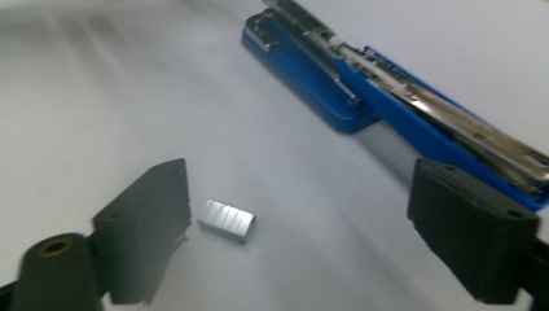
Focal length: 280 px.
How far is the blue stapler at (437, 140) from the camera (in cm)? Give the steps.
Actual size: about 20.7 cm
Edges: (246, 22), (543, 206)
Size in pixels = sqrt((543 - 246)^2 + (206 - 22)^2) = 349 px
Depth = focal length * actual size / size in pixels = 280 * 20.7 / 349 = 16.6 cm
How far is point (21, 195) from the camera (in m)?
0.149
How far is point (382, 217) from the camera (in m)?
0.134
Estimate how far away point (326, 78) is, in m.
0.173
